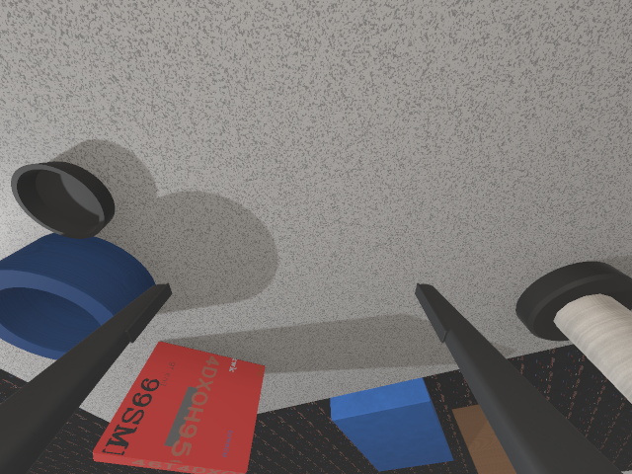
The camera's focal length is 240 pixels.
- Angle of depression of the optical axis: 58 deg
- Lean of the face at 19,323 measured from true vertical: 0 deg
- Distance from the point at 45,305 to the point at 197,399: 16 centimetres
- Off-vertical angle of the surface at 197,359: 0 deg
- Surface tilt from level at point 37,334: 90 deg
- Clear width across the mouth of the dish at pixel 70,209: 5 centimetres
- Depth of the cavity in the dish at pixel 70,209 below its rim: 1 centimetre
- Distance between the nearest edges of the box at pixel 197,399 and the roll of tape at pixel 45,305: 4 centimetres
